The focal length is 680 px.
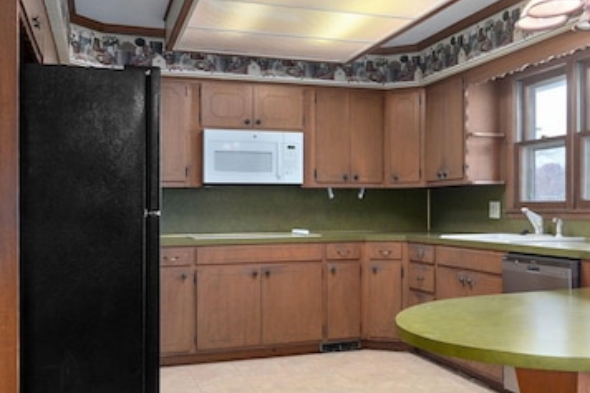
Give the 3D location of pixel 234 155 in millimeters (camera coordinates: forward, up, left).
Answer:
(5121, 307, 439)

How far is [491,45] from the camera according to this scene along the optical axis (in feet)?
14.1

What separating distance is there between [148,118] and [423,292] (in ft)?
9.06

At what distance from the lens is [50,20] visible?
373cm

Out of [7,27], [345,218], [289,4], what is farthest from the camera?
[345,218]

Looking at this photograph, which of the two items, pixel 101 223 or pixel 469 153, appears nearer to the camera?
pixel 101 223

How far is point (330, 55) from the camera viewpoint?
4.67 meters

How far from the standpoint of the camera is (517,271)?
11.6 ft

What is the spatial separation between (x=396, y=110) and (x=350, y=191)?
2.61 feet

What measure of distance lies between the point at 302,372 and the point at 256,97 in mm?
2093

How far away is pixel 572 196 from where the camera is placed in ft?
13.3

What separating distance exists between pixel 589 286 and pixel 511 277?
0.54 m

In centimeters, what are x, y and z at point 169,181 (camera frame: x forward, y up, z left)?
(509, 11, 90)

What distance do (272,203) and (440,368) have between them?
195cm

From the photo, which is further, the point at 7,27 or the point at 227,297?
the point at 227,297

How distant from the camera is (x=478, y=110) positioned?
15.7ft

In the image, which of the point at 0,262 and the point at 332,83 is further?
the point at 332,83

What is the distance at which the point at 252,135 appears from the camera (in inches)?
202

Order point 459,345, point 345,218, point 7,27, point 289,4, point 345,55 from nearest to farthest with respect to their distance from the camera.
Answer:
point 459,345 < point 7,27 < point 289,4 < point 345,55 < point 345,218

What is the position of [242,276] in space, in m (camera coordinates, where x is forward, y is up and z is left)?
(4.82, -0.56, 0.36)

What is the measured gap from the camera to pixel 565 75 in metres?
4.12

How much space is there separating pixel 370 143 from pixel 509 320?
3.54 meters

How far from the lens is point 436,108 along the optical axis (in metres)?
5.16
